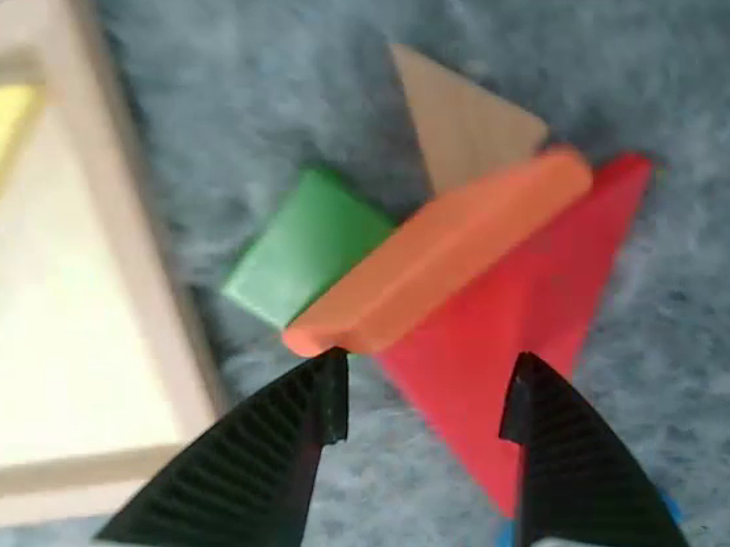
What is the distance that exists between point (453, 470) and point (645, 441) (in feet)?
0.161

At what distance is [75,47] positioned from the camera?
0.376 ft

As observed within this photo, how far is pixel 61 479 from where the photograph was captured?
165mm

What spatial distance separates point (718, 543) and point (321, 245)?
0.136 meters

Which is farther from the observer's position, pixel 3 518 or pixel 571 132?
pixel 3 518

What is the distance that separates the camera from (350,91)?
0.399 ft

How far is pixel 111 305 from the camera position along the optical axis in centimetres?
14.6

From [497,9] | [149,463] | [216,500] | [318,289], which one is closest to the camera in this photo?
[216,500]

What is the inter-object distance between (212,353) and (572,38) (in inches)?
4.28

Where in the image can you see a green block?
(297, 250)

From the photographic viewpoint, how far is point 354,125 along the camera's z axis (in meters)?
0.124

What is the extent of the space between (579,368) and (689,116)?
6.2 centimetres

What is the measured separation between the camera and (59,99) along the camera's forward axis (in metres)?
0.119

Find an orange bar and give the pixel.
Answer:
(449, 250)

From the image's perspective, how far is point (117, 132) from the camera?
0.122 m

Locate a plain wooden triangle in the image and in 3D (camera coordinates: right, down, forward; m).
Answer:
(468, 122), at (0.021, -0.030, 0.120)

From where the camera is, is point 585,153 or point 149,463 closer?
point 585,153

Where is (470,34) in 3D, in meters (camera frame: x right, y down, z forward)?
(0.020, -0.046, 0.115)

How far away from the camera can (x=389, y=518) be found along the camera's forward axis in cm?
17.0

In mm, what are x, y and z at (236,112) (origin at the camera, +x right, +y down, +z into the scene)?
(-27, -34, 126)

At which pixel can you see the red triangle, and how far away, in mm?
(514,316), 133 mm
